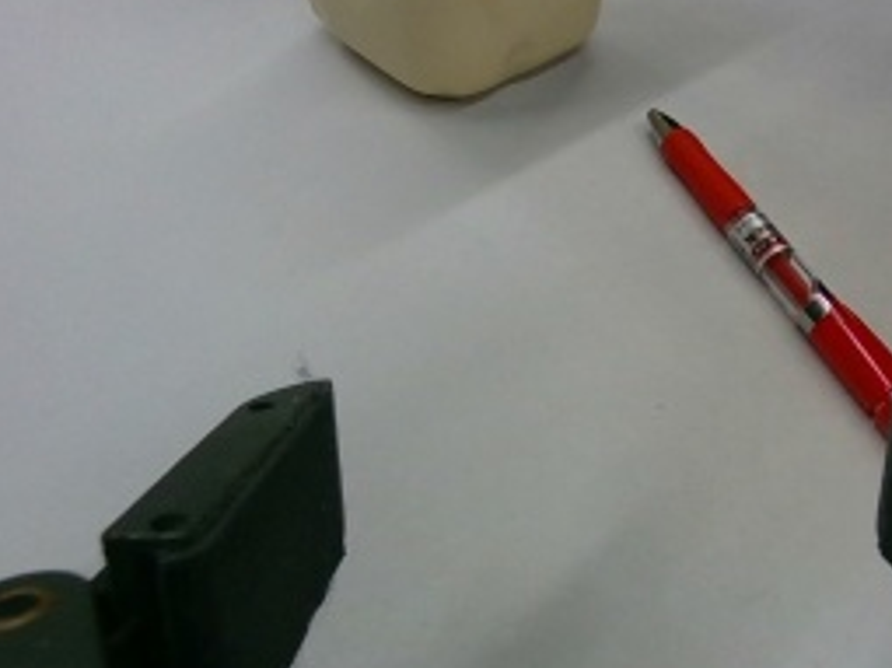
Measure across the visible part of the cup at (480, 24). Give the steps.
True span ~ 9.3 cm
Edges: (323, 24), (596, 24)
Apparent span = 596 - 323 = 273 px
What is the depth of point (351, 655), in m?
0.147
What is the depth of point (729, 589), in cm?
16.0
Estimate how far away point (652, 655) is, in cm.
15.1
